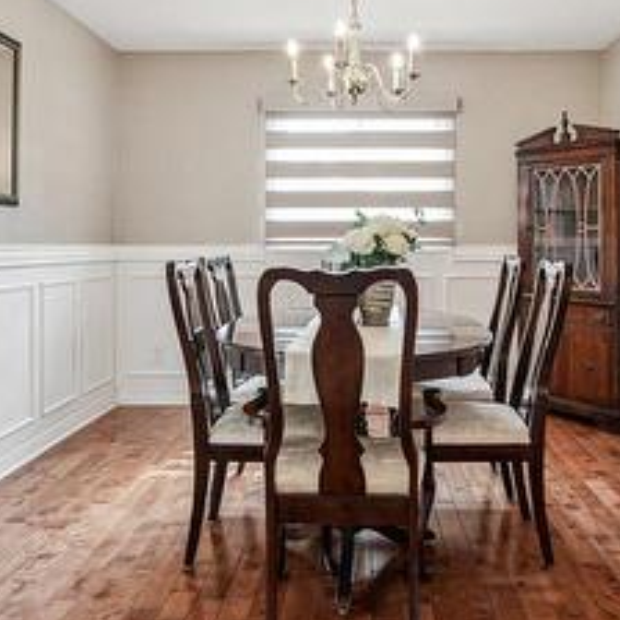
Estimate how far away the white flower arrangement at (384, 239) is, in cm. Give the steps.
Edge pixels: (340, 239), (419, 239)
Physical size ≈ 28.4 cm
Size in the image = 419 - 340 = 79 px
Focal length ≈ 770 px
Distance from the camera = focal length * physical size / size in the image = 770 * 28.4 / 79 = 276.8 cm
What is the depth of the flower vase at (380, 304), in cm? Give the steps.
Edge pixels: (378, 282), (378, 326)
Physical size ≈ 16.7 cm
Size in the image = 326 - 282 = 44 px
Distance from the camera = focal length * physical size / size in the image = 770 * 16.7 / 44 = 292.2 cm
